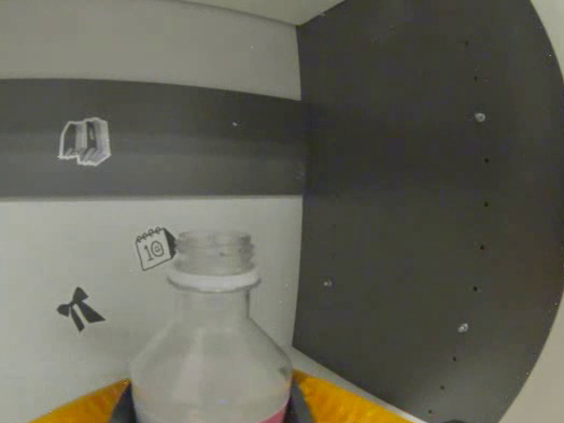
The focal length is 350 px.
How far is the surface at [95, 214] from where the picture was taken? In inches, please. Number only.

10.4

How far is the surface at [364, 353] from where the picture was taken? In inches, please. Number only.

11.9

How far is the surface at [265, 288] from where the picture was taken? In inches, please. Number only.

14.6

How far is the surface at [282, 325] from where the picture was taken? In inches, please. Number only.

15.4

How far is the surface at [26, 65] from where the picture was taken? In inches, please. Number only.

8.4

